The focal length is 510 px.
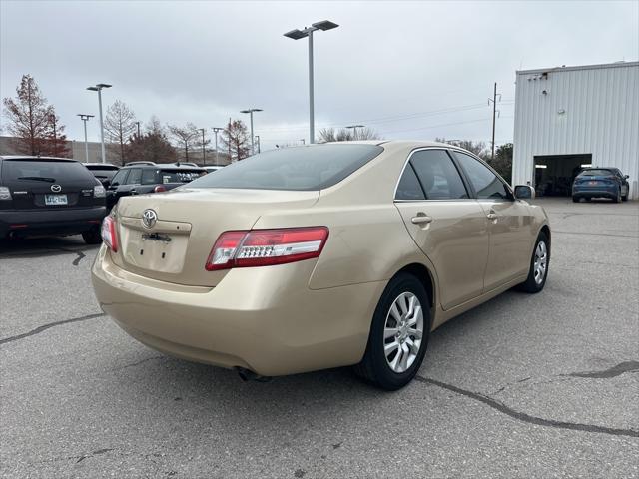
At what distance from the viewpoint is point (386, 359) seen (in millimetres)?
2943

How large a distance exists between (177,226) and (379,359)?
134cm

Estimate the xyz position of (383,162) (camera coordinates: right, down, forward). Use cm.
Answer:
(41, -50, 325)

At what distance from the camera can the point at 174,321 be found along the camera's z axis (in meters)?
2.54

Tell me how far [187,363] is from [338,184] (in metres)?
1.66

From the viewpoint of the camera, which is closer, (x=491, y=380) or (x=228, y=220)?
(x=228, y=220)

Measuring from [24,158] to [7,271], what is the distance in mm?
2061

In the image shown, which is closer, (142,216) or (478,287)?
(142,216)

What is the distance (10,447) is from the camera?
8.18 ft

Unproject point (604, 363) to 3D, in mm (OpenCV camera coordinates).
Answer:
(1970, 859, 3502)

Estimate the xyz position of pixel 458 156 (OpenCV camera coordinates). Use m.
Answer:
(1.15, -0.69, 4.17)

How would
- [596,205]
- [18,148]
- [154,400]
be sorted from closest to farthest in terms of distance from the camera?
[154,400] < [596,205] < [18,148]

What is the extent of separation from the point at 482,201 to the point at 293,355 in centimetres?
239

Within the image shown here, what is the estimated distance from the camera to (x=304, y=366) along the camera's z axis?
2.57 meters

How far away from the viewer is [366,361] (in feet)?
9.46

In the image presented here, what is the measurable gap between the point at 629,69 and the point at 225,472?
27.6 metres

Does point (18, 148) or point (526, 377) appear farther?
point (18, 148)

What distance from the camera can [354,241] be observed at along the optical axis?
8.82ft

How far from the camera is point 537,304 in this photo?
5.01m

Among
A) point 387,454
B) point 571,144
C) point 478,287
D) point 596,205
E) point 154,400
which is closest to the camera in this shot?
point 387,454

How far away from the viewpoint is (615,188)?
66.8ft

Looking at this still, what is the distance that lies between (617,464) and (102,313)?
4082mm

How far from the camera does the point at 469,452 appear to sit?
96.0 inches
